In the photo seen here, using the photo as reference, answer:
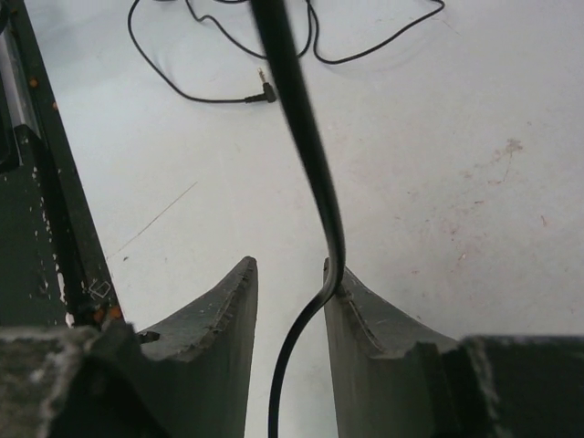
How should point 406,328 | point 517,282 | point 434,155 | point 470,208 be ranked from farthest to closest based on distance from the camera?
point 434,155 → point 470,208 → point 517,282 → point 406,328

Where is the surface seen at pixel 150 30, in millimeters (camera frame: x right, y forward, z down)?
(-127, 349, -169)

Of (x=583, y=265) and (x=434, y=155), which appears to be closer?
(x=583, y=265)

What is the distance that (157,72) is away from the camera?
12.42 inches

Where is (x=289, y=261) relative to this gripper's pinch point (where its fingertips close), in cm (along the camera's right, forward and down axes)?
(0.0, 8.4, 0.7)

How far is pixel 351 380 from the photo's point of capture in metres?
0.08

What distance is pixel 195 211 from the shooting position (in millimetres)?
256

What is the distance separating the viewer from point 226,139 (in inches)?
11.11

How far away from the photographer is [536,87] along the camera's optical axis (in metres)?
0.28

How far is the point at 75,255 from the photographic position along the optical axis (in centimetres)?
25.2

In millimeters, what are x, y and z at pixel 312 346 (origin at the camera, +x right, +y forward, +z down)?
(11, 209, 68)

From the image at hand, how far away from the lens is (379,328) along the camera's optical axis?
0.08 meters

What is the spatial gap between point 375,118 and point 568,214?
5.29 inches

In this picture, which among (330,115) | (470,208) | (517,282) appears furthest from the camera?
(330,115)

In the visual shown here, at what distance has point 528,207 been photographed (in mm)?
236

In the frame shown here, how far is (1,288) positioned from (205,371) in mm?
237

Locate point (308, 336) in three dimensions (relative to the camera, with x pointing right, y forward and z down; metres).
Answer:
(0.009, 0.212, 0.063)

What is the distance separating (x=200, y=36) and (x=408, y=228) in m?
0.24

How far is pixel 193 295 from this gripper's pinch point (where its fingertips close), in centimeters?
10.1

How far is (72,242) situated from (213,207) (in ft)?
0.32

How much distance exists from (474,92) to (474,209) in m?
0.10

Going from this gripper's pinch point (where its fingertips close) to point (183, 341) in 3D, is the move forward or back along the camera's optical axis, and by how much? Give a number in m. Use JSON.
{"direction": "back", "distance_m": 0.075}

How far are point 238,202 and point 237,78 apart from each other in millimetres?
114

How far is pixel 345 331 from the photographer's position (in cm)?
9.0

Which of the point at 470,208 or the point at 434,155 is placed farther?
the point at 434,155

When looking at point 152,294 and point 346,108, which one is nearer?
point 152,294

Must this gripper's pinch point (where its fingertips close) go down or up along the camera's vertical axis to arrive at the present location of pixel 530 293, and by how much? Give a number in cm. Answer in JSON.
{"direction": "down", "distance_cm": 2.2}
